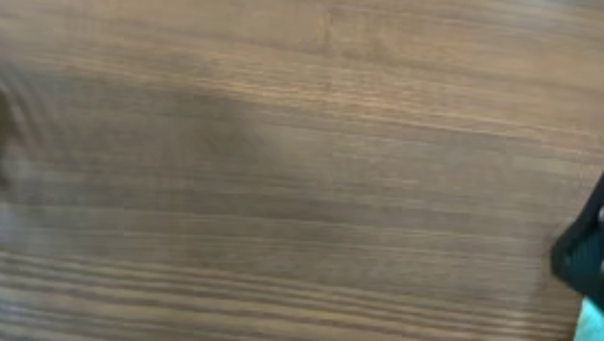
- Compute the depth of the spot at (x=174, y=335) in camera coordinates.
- Estimated at 14.0in.
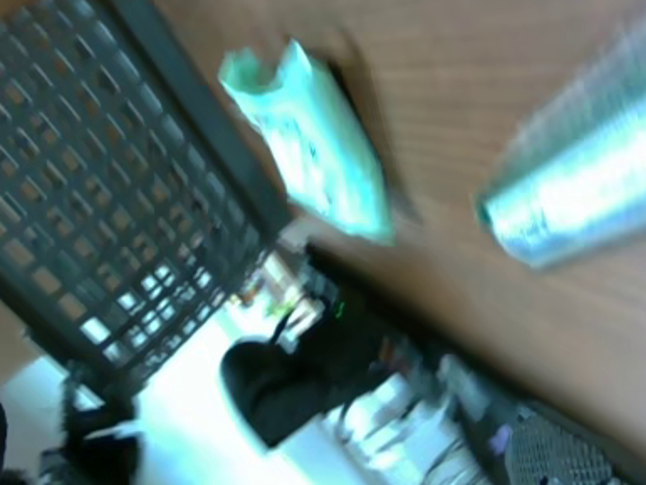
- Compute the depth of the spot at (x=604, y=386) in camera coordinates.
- Estimated at 10.1in.
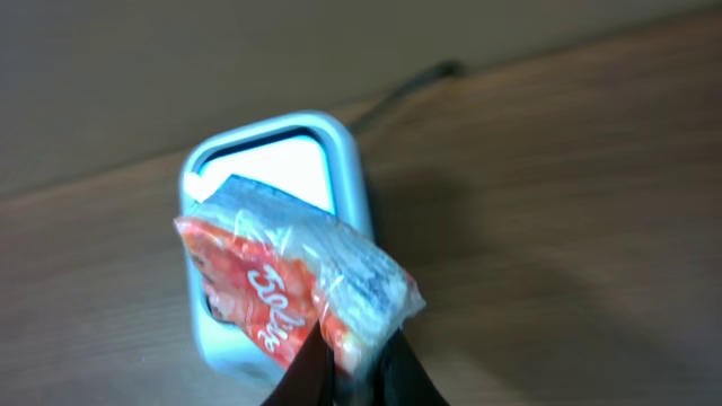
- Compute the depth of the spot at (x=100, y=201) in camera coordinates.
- Estimated at 12.9in.
